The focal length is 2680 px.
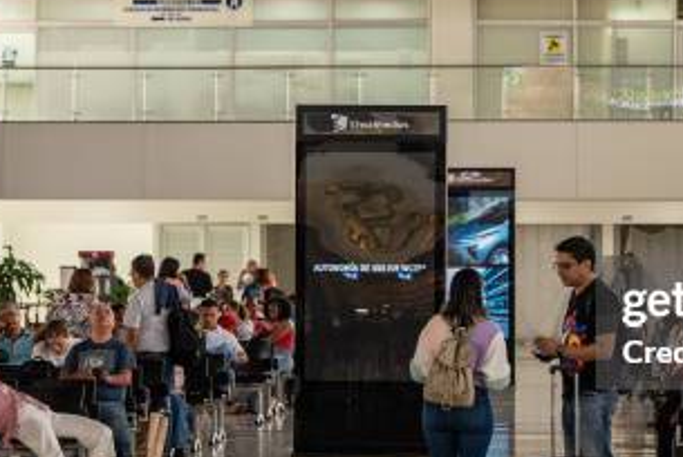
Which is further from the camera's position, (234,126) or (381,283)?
(234,126)

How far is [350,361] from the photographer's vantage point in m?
23.0

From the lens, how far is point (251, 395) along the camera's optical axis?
3147 cm

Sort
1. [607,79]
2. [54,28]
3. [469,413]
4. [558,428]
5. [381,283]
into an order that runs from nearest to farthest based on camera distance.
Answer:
1. [469,413]
2. [381,283]
3. [558,428]
4. [607,79]
5. [54,28]

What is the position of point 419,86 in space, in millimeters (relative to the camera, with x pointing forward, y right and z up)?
(38581, 1126, 2046)

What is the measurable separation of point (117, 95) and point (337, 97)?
3.67 m

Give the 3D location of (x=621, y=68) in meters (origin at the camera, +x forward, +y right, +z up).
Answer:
(38.62, 4.04, 2.31)

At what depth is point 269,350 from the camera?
29657mm

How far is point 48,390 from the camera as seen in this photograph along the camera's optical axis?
65.0 feet

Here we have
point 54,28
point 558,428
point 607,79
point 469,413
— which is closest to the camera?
point 469,413

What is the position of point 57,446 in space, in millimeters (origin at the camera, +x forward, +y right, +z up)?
(18875, -1981, -1522)

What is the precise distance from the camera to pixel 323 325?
22.7 metres

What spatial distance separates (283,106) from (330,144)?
17105 millimetres

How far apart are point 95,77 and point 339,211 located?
18027 mm

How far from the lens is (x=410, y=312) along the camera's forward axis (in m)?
22.6

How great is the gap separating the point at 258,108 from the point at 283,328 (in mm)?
9464

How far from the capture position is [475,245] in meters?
34.9

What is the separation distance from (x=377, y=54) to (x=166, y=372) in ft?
78.4

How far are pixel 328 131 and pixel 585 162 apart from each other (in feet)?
57.3

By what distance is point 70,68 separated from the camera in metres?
40.0

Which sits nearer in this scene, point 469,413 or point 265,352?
point 469,413

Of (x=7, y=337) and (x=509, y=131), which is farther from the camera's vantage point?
(x=509, y=131)

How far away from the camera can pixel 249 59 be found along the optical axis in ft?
151
